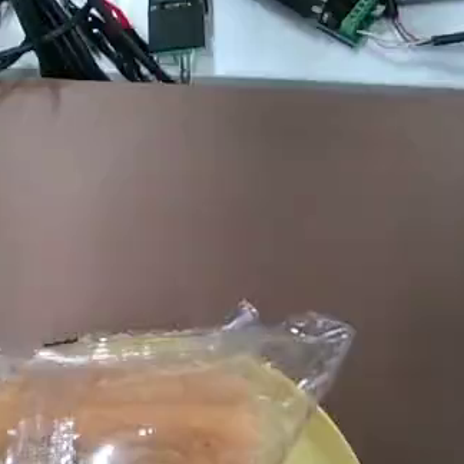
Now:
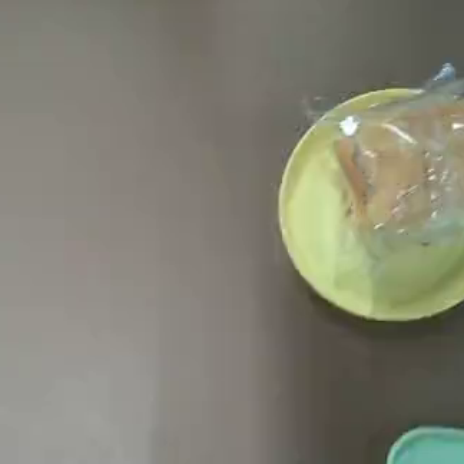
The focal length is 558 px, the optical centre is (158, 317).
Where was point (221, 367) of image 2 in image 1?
out of view
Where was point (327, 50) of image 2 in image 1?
[73, 260]
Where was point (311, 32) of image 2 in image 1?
[51, 229]
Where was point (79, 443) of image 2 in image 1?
out of view
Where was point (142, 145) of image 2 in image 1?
out of view
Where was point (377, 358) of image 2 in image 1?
out of view
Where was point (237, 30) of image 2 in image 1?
out of view
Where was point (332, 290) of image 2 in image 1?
out of view
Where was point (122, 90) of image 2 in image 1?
out of view
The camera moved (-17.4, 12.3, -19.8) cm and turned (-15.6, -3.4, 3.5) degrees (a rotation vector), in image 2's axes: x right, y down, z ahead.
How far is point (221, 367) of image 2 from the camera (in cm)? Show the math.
Same point in image 1: out of view, so can't triangulate
Depth ≈ 48.2 cm
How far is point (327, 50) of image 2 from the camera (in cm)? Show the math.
Same point in image 1: (73, 260)
Lens distortion: small
Without the rotation = (73, 260) rotated by (15.6, 3.4, -3.5) degrees = (94, 104)
Shift in x = 94 - 327 = -233 px
Pixels from centre = 94 - 158 = -64 px
Depth = (focal length * move right - pixels from centre * move ahead) / shift = (558 * (-17.4) - (-64) * (-19.8)) / (-233) = (-9709.2 - 1267.2) / (-233) = -10976.4 / (-233) = 47.1 cm
